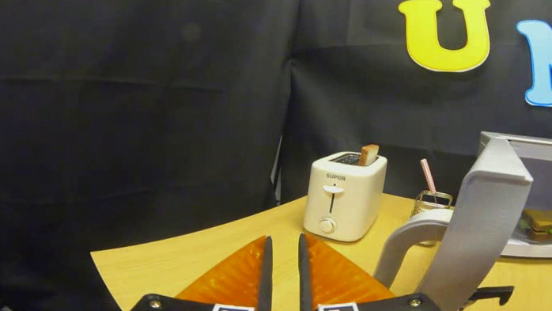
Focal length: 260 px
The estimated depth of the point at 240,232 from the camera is 46.7 cm.
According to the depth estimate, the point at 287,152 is 105.4 cm from the camera.
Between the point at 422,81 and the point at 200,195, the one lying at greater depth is the point at 200,195.
